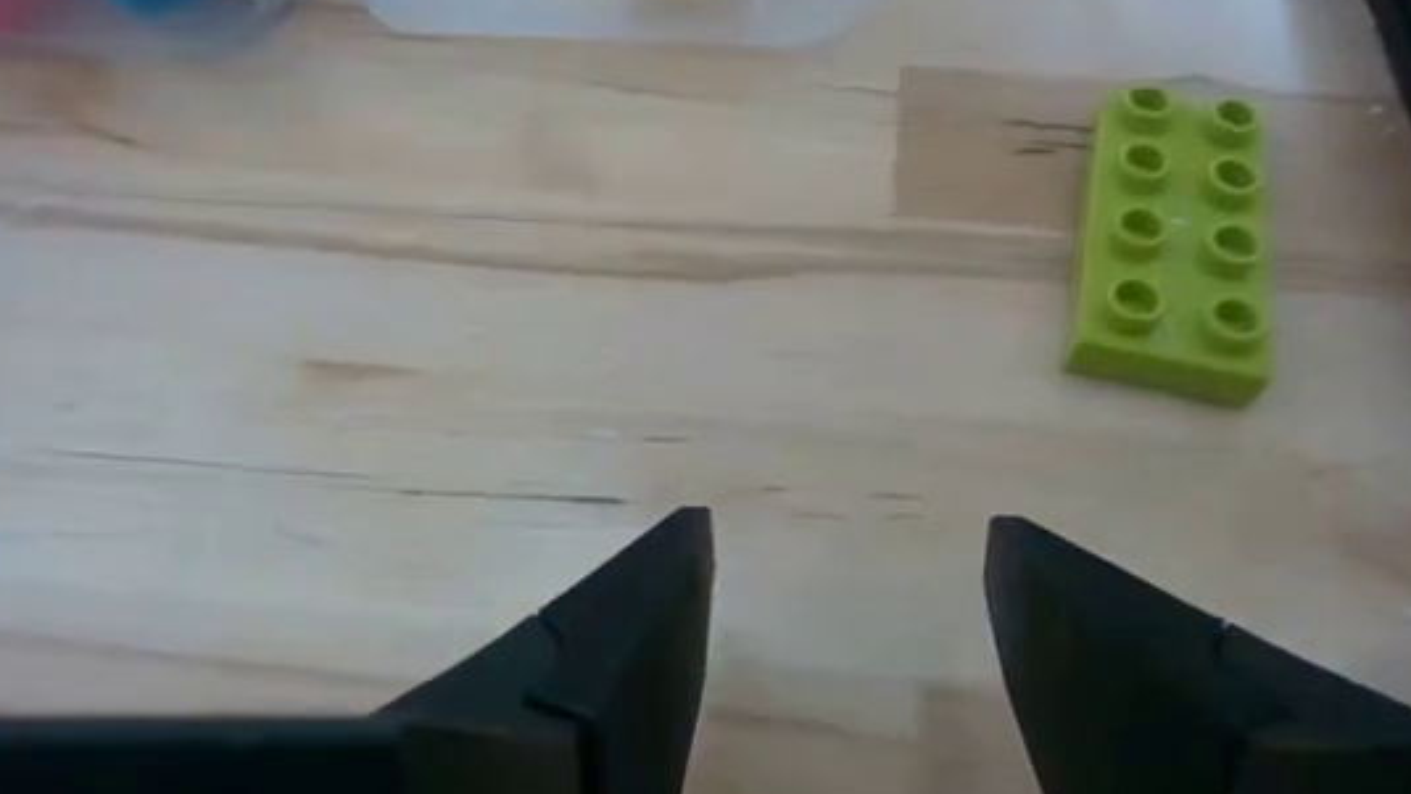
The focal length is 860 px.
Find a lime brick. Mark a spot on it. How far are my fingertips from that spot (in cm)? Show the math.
Where the fingertips would meet: pixel (854, 544), depth ≈ 10.9 cm
Lime brick: pixel (1169, 283), depth ≈ 14.8 cm
Ahead = object depth - fingertip depth = 14.8 - 10.9 = 3.9 cm
Right of the fingertips ≈ 5.8 cm
Down from the fingertips ≈ -3.8 cm
Total distance = √(ahead² + right² + down²) = √(3.9² + 5.8² + (-3.8)²) = 8.0 cm
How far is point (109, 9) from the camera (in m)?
0.191
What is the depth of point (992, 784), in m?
0.116
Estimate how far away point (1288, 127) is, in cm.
17.5
